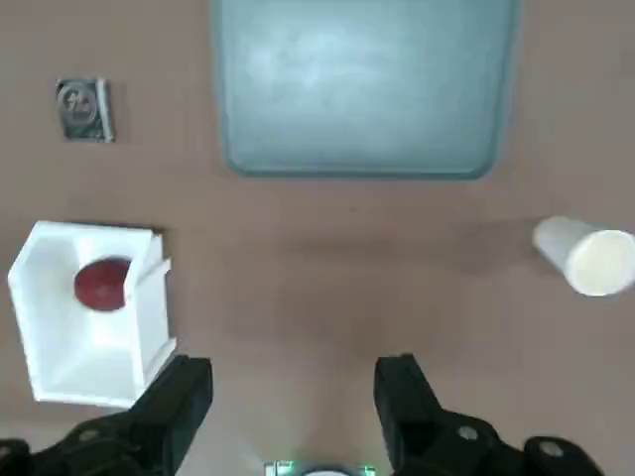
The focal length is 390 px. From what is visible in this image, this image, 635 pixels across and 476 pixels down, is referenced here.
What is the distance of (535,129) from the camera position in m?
0.478

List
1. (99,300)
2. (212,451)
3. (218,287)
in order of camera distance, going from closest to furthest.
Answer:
(99,300)
(218,287)
(212,451)

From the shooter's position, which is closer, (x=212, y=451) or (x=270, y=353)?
(x=270, y=353)

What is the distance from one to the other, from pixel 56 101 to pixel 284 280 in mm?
382

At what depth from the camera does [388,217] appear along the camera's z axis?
0.524 metres

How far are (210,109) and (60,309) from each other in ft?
1.159

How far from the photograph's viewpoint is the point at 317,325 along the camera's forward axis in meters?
0.586

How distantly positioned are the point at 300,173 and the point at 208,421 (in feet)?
1.516

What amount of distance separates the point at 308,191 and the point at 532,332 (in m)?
0.396

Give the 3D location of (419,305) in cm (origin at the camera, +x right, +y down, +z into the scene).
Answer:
(14.6, 9.4, 56.7)

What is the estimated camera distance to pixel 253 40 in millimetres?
458

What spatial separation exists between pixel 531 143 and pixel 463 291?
21.8 cm

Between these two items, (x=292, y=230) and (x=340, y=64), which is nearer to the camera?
(x=340, y=64)

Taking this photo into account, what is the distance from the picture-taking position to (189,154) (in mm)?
509

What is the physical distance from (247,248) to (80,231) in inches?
8.41

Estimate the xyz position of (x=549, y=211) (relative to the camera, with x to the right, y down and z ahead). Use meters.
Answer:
(0.307, -0.041, 0.511)

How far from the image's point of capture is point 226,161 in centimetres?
50.9

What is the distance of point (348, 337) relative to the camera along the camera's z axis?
0.590 m

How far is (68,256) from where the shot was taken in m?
0.547

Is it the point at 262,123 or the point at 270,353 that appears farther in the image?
the point at 270,353

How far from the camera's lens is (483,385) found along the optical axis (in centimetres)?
60.9

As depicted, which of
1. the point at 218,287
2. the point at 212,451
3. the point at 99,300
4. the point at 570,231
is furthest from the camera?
the point at 212,451

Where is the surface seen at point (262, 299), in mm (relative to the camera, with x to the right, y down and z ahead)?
(-87, 87, 576)
